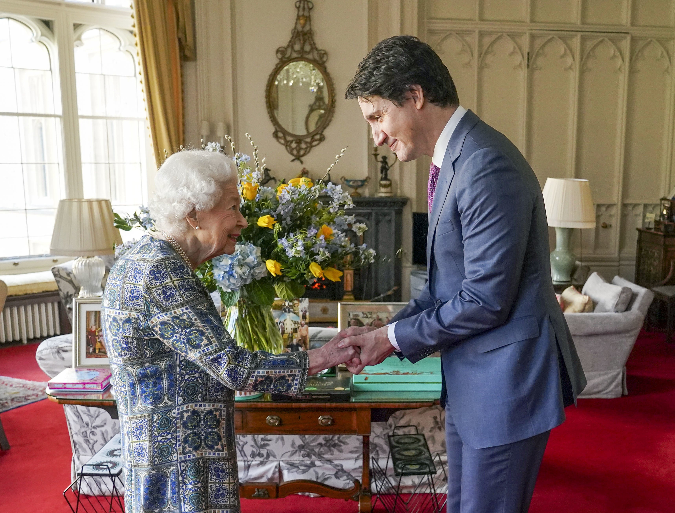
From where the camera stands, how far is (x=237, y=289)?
7.17 feet

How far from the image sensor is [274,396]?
239 centimetres

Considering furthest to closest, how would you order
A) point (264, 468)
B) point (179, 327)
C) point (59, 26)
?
point (59, 26)
point (264, 468)
point (179, 327)

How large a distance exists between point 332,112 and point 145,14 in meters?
2.17

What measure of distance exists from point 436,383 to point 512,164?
1.18 m

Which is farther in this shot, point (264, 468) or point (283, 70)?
point (283, 70)

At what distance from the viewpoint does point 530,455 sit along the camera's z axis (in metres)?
1.54

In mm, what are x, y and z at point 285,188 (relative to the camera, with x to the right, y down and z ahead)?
(-187, -247, 2248)

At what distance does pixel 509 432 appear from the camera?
4.94 feet

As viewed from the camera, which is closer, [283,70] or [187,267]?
[187,267]

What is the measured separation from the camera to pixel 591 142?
24.4 feet

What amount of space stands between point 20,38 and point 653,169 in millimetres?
7199

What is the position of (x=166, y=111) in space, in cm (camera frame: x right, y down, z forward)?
(-179, -152, 653)

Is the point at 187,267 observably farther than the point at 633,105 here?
No

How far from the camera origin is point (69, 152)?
21.3 feet

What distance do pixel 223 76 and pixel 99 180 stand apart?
69.1 inches

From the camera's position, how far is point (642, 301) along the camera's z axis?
440cm

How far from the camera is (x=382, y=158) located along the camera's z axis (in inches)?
276

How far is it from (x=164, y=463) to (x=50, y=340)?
2.16 meters

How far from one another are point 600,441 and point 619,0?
560 cm

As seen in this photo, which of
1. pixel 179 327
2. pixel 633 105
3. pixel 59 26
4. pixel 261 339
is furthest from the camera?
pixel 633 105

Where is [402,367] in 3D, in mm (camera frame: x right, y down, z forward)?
(263, 448, 2514)

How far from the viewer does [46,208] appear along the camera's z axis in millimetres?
6453
